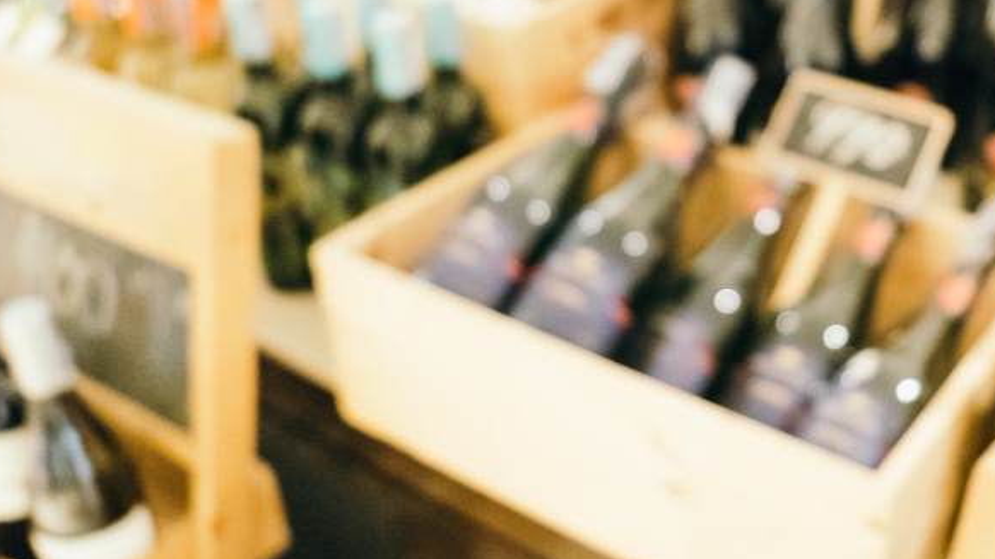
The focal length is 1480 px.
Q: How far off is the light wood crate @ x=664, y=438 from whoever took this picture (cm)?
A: 86.0 cm
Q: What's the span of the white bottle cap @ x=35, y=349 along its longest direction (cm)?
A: 6.7 cm
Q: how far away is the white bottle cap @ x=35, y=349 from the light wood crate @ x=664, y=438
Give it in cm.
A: 41.5 cm
